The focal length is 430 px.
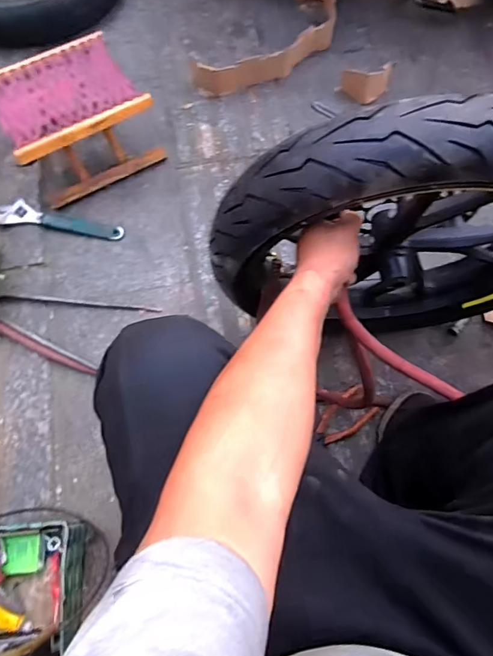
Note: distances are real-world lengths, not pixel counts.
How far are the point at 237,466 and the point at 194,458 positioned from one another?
3.2 centimetres

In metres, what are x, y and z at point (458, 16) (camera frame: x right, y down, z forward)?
(0.615, -0.905, 1.155)

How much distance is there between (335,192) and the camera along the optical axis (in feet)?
1.42

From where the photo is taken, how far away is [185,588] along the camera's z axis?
0.24 metres

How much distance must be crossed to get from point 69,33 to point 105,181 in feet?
1.82

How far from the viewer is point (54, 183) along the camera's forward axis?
1065mm

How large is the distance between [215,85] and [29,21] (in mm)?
570

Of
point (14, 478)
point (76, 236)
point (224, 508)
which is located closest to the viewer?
point (224, 508)

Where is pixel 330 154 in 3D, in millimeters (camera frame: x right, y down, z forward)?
(85, -177, 419)

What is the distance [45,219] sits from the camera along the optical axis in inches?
39.50

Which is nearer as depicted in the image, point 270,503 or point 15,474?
point 270,503

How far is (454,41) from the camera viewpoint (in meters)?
1.14

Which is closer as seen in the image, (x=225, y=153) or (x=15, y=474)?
(x=15, y=474)

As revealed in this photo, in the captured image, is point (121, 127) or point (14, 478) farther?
point (121, 127)

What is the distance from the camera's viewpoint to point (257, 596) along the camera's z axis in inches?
10.23

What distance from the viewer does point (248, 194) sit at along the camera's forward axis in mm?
489

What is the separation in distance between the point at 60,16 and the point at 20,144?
2.015 ft

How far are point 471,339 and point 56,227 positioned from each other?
3.135 feet

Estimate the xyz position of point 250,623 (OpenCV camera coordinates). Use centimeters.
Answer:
(0.3, 15.8, 24.6)

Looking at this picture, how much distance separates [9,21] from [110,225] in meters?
0.69

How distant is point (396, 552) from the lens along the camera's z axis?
1.377 feet

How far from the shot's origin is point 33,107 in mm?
878

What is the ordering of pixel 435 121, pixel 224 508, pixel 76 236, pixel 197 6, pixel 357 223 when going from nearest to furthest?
pixel 224 508 → pixel 435 121 → pixel 357 223 → pixel 76 236 → pixel 197 6
